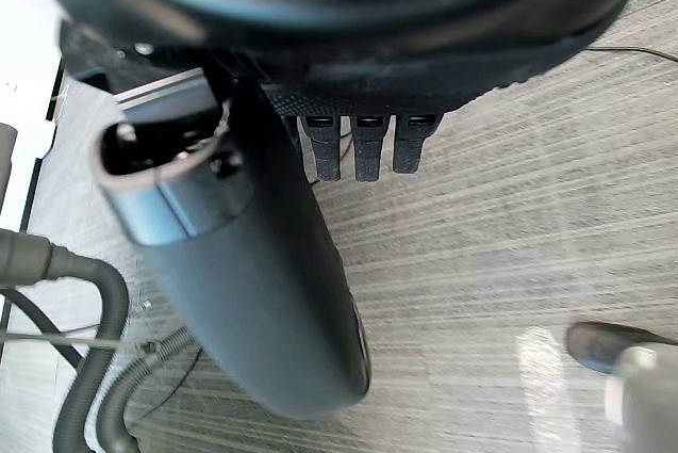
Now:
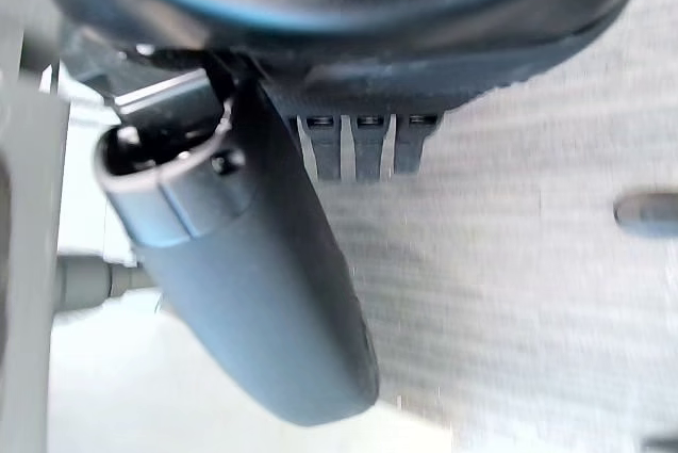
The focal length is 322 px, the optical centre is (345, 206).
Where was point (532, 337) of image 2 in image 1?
out of view
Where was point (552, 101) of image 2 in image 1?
[421, 276]
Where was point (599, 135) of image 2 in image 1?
[459, 309]
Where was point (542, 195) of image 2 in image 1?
[426, 365]
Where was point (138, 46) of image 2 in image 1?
on the gripper
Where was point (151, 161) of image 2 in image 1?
on the gripper
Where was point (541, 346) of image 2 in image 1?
out of view
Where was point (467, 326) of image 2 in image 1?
out of view
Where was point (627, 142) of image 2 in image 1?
[480, 316]
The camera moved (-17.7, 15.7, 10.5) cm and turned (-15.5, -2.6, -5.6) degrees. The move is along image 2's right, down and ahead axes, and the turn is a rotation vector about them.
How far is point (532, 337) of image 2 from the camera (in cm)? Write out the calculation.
Same point in image 1: out of view, so can't triangulate
Estimated depth ≈ 55.2 cm
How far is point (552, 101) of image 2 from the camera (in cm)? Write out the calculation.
Same point in image 1: (421, 276)
Lens distortion: small
With the camera's turn undone = (421, 276) rotated by (15.5, 2.6, 5.6) degrees = (432, 196)
Disparity in x = 432 - 552 = -120 px
Pixels from centre = 432 - 345 = 87 px
Depth = (focal length · move right - pixels from centre · move ahead) / disparity = (322 · (-17.7) - 87 · 10.5) / (-120) = (-5699.4 - 913.5) / (-120) = -6612.9 / (-120) = 55.1 cm
